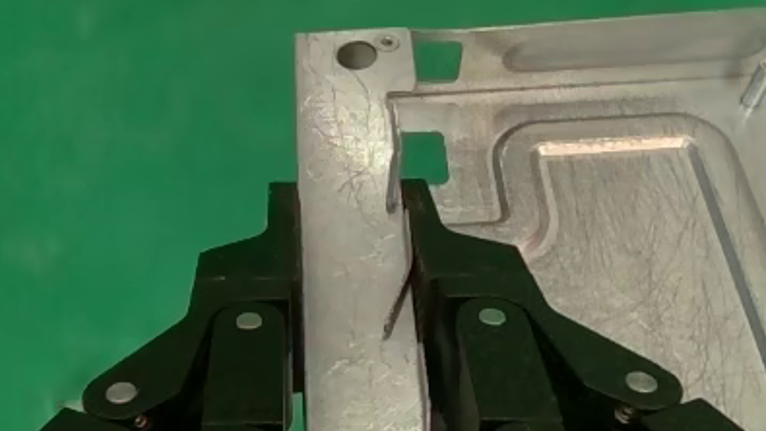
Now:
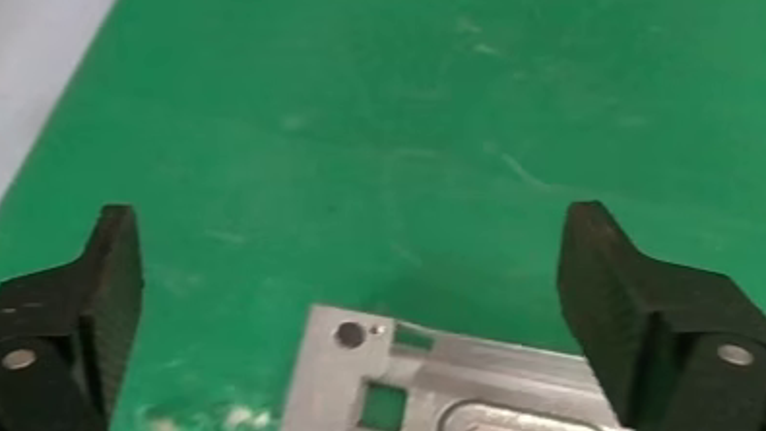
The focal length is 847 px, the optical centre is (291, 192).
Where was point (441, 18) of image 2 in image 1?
out of view
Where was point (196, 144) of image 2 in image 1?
[1, 93]
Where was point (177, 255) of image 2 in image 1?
[28, 221]
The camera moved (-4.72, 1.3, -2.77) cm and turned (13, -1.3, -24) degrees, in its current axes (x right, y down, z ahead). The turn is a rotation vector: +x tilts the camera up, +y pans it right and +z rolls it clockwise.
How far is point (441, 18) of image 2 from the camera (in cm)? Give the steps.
Match in image 1: out of view, so can't triangulate
Depth by eye ≈ 34.7 cm
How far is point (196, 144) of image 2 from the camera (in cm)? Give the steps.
Match in image 1: (1, 93)
Lens distortion: small
Corrected for the turn = (1, 93) rotated by (-13, 1.3, 24) degrees = (51, 177)
Shift in x = 51 − 196 = -145 px
Pixels from centre = 51 − 291 = -240 px
Depth = (focal length × move right − pixels from centre × move ahead) ÷ shift = (847 × (-4.72) − (-240) × (-2.77)) ÷ (-145) = (-3997.84 − 664.8) ÷ (-145) = -4662.64 ÷ (-145) = 32.2 cm
